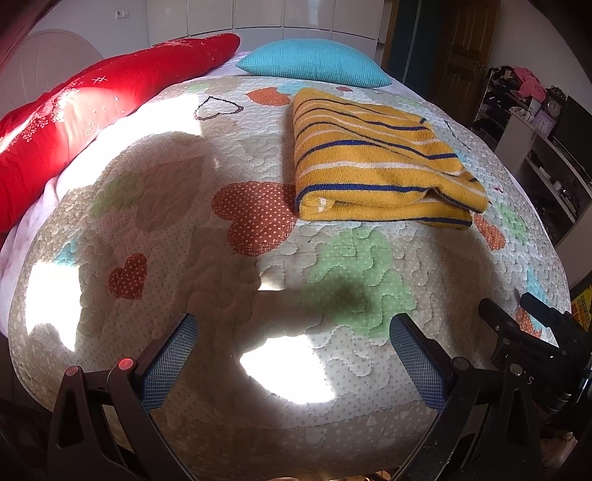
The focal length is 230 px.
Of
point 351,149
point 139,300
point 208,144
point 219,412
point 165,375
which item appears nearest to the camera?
point 165,375

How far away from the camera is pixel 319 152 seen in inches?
7.03

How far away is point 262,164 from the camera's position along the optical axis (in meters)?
0.25

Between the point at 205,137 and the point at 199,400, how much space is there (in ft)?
1.07

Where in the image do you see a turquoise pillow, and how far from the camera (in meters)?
[315,62], 0.461 meters

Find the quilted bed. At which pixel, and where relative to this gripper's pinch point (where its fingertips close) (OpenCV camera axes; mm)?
[258, 281], offset (-25, -10, 30)

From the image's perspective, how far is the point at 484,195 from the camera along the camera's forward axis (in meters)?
0.17

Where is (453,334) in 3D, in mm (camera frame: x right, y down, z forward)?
(130, 71, 141)

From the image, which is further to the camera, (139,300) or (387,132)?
(387,132)

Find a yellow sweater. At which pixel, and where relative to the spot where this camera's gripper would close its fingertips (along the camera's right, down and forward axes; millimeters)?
(374, 162), offset (68, -105, 44)

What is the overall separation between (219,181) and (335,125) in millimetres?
133

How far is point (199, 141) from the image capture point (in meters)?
0.29

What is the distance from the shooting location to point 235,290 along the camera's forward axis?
0.508 feet

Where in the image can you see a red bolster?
(92, 110)

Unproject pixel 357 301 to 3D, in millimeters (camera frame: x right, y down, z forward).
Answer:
(46, 39, 155)

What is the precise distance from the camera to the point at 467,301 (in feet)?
0.52

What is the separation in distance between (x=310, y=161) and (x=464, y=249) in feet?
0.60

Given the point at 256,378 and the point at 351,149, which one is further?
the point at 351,149

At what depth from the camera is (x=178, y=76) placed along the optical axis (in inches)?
19.34

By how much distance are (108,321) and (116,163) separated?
0.26 metres

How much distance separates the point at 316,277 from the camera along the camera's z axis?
164 millimetres
